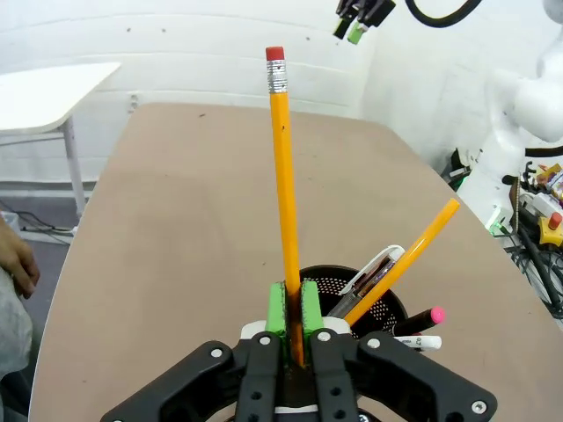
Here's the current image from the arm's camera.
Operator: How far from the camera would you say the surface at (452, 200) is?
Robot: 17.1 cm
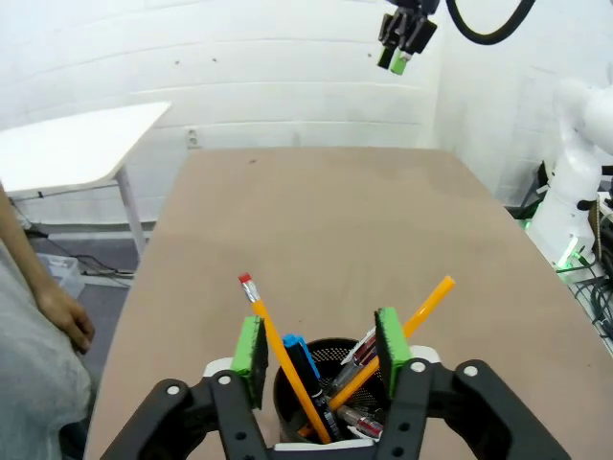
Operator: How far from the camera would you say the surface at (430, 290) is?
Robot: 40.2 cm
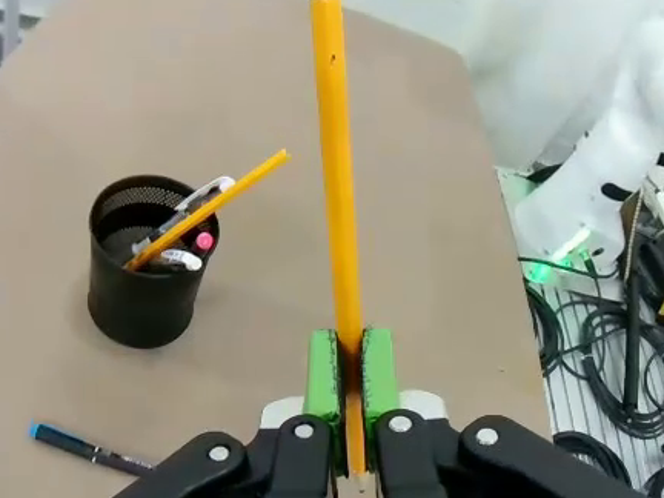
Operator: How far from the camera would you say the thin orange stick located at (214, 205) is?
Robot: 34.7 cm
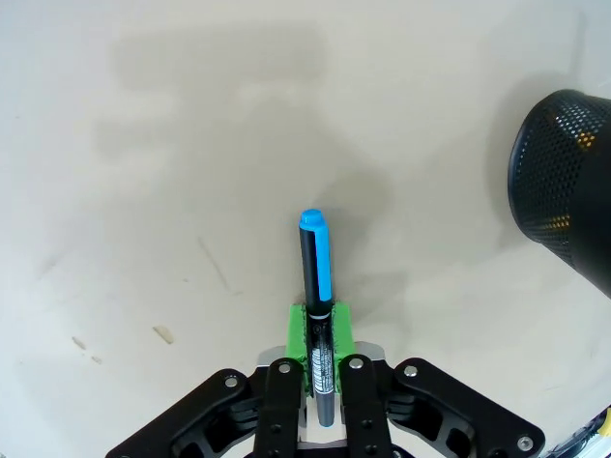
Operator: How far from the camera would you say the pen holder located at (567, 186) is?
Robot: 10.6 cm
